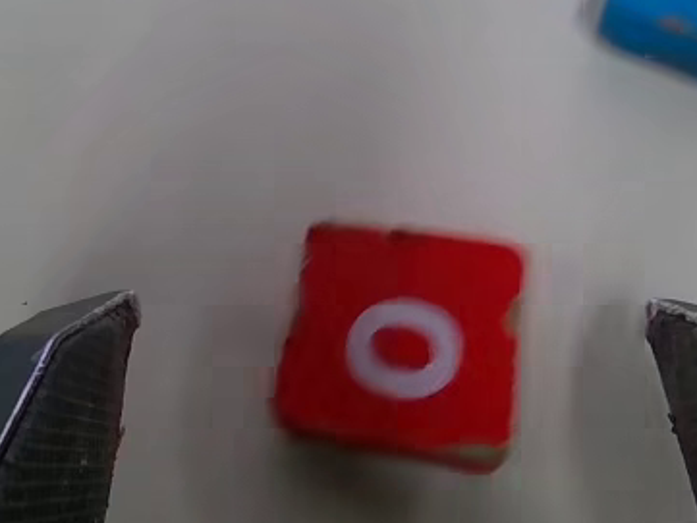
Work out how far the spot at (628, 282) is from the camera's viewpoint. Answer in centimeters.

Estimated at 11.6 cm.

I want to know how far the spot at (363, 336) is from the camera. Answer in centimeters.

It's about 10.1 cm away.

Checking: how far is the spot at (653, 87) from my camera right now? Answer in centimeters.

About 13.3 cm from the camera.

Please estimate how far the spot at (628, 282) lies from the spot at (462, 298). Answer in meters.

It comes to 0.028 m.

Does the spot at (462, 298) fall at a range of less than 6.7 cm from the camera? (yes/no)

no

